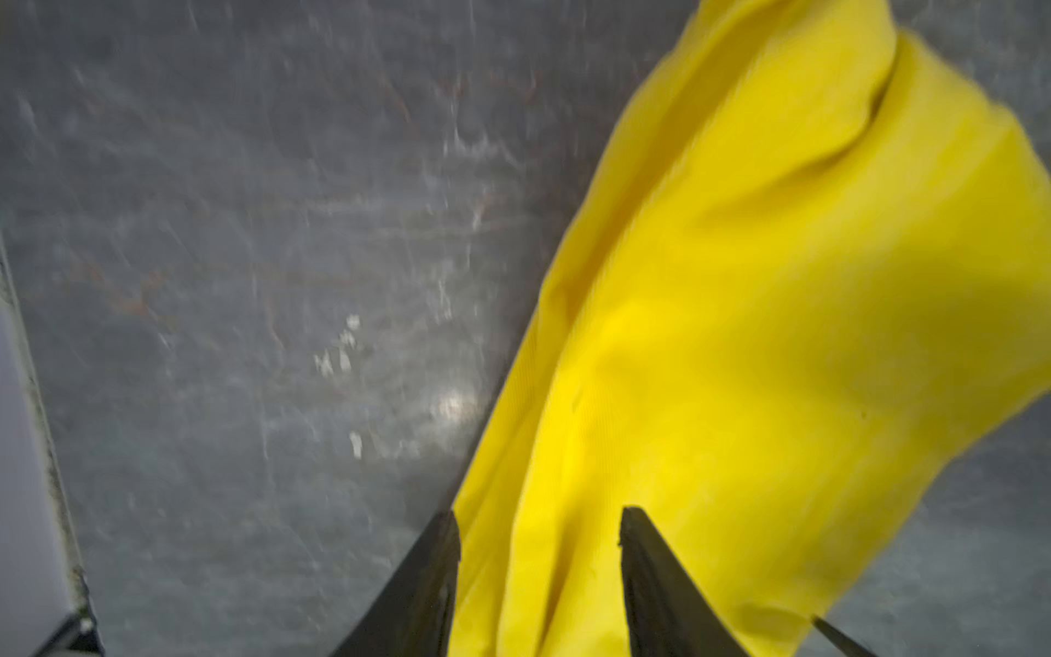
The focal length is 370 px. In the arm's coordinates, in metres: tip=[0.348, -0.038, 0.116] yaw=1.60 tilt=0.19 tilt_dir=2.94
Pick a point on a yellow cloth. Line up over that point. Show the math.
Yellow cloth: at (767, 318)
Going straight down, the gripper lands at: (520, 379)
Offset right in the picture ≈ 0.115 m
Offset up in the picture ≈ 0.030 m
Picture right, in the arm's axes = (cos(yaw), sin(yaw)) = (cos(1.60), sin(1.60)) = (-0.029, 1.000)
Picture up, in the arm's axes = (-sin(yaw), cos(yaw)) = (-1.000, -0.029)
Move = offset right × picture right + offset up × picture up = 0.115 × (-0.029, 1.000) + 0.030 × (-1.000, -0.029) = (-0.033, 0.114) m
Target = tip + move = (0.348, -0.038) + (-0.033, 0.114) = (0.315, 0.076) m
Distance to move = √((-0.033)² + 0.114²) = 0.119 m
Lined up already (within 0.02 m)? 0.119 ≥ 0.02, so no
